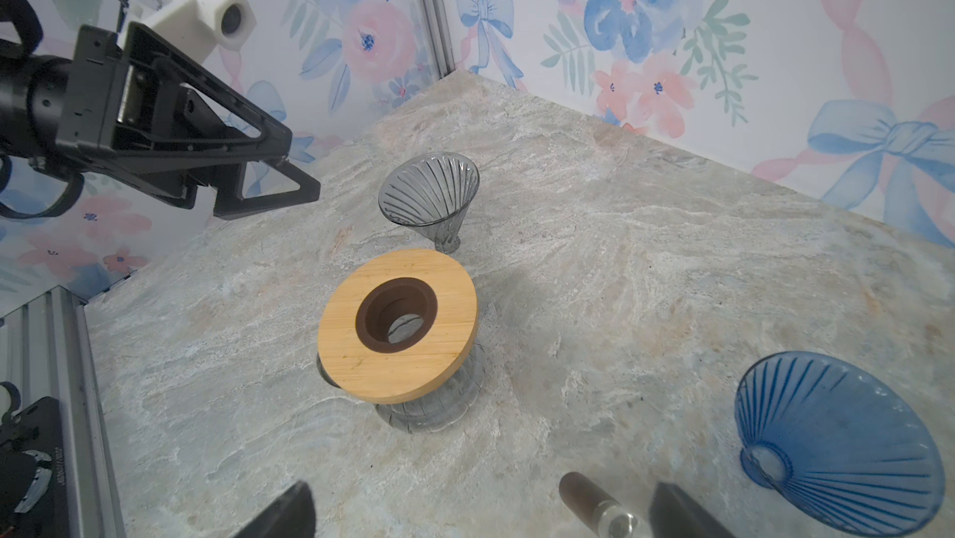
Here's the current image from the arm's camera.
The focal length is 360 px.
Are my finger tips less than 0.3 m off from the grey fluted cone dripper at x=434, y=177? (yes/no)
No.
